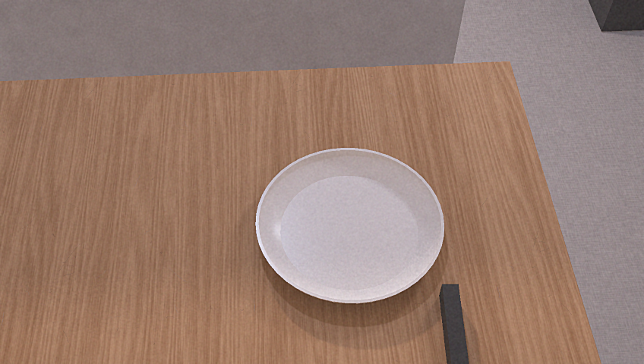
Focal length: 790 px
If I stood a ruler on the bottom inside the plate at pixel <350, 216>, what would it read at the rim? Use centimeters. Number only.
1.8
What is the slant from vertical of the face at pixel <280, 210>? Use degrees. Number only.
62
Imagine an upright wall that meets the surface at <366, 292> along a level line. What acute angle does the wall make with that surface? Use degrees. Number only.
60
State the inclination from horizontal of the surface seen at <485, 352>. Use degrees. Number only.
0
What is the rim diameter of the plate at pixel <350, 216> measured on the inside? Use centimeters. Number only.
18.6
